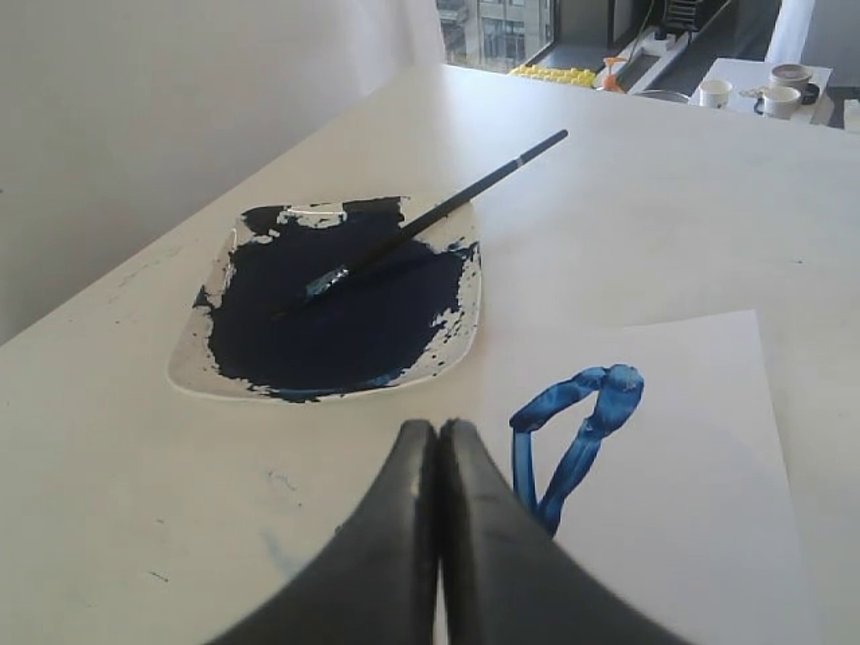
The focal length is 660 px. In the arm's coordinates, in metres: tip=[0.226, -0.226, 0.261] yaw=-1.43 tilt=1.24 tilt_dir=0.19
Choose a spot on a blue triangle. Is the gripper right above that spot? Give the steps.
Blue triangle: at (571, 438)
Spot straight below the gripper: below the image
Error right in the image ~ 0.055 m
Error up in the image ~ 0.192 m
Image right, in the arm's axes = (cos(yaw), sin(yaw)) = (cos(-1.43), sin(-1.43)) = (0.140, -0.990)
Image up, in the arm's axes = (-sin(yaw), cos(yaw)) = (0.990, 0.140)
Move = error right * image right + error up * image up = 0.055 * (0.140, -0.990) + 0.192 * (0.990, 0.140) = (0.198, -0.028) m
Goal = tip + move = (0.226, -0.226) + (0.198, -0.028) = (0.424, -0.254) m
Length of the move = sqrt(0.198**2 + (-0.028)**2) = 0.200 m
Lined up (within 0.02 m)? 0.200 >= 0.02, so no
